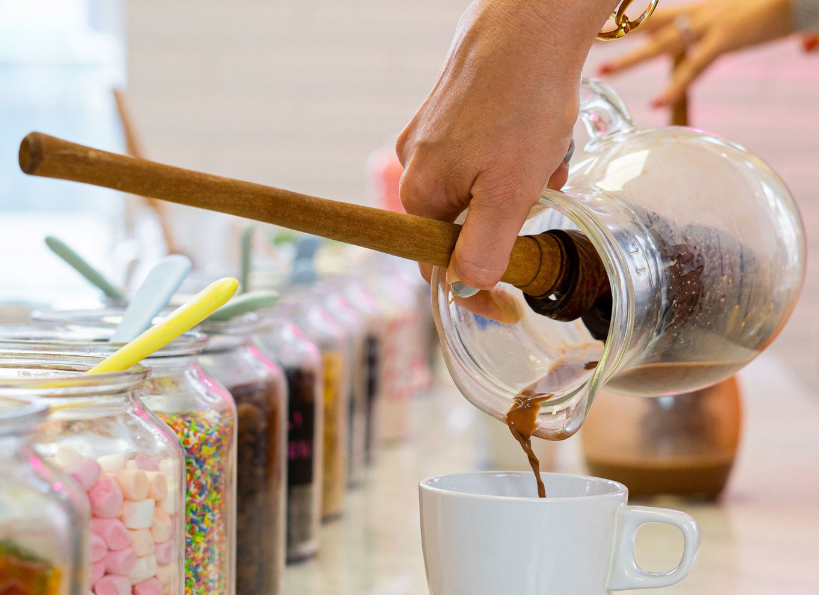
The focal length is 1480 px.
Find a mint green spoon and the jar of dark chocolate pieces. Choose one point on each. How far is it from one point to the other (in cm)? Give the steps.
Mint green spoon: at (84, 268), depth ≈ 92.4 cm
Jar of dark chocolate pieces: at (299, 427), depth ≈ 99.5 cm
Gap across the image ≈ 16.7 cm
Depth gap = 99.5 - 92.4 = 7.1 cm
Distance = sqrt(gap across the image^2 + depth gap^2) = sqrt(16.7^2 + 7.1^2) = 18.1 cm
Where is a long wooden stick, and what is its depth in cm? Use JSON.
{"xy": [286, 210], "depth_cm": 65.9}
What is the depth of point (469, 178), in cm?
74.3
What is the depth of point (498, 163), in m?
0.735
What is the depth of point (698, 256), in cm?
80.3
